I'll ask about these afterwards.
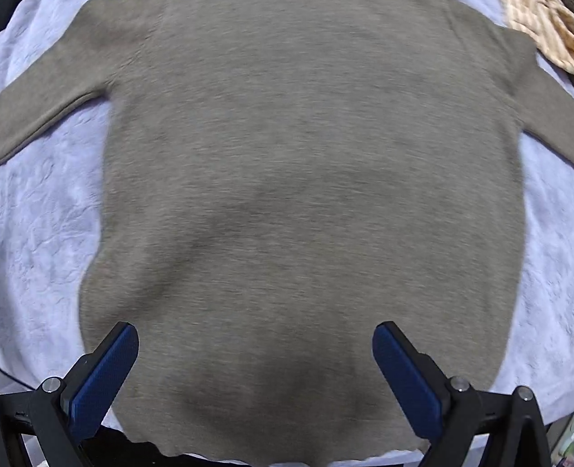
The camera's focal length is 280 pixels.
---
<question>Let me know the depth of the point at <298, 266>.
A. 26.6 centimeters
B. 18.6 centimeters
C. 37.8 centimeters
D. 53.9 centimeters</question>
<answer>B</answer>
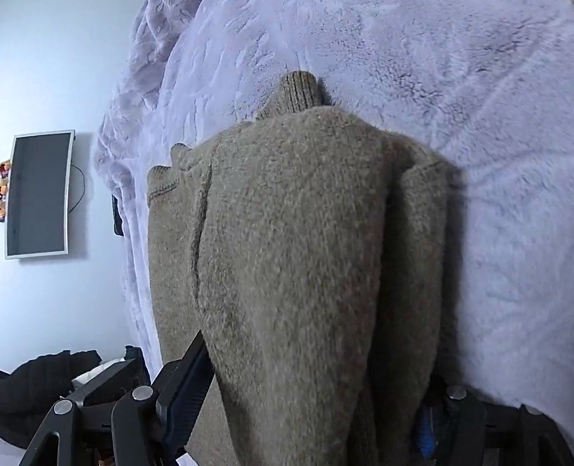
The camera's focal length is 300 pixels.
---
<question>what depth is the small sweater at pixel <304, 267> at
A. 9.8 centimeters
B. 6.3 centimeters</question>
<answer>B</answer>
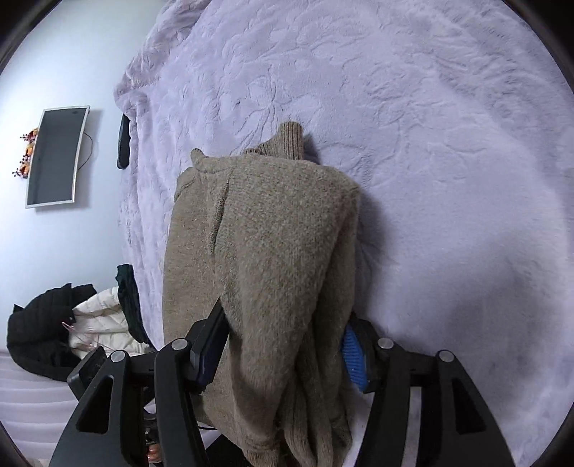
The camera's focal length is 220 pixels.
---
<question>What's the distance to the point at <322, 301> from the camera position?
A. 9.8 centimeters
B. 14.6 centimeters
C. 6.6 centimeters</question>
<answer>A</answer>
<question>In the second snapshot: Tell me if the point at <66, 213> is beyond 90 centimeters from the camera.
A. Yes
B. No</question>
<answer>A</answer>
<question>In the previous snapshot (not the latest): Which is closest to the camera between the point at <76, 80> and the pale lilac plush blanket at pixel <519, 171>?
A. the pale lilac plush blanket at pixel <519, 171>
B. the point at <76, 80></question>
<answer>A</answer>
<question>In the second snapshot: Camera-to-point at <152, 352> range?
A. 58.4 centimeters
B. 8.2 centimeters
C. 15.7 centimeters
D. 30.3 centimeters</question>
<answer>A</answer>
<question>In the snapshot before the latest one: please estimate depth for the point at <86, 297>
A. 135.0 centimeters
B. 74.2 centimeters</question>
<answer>A</answer>
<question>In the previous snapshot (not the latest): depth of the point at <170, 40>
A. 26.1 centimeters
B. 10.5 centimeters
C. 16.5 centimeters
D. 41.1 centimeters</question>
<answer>D</answer>
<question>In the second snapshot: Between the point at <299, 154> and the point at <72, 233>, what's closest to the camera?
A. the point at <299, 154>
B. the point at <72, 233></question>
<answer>A</answer>
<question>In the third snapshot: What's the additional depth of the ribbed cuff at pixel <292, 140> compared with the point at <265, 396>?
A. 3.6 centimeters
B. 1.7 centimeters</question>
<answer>A</answer>
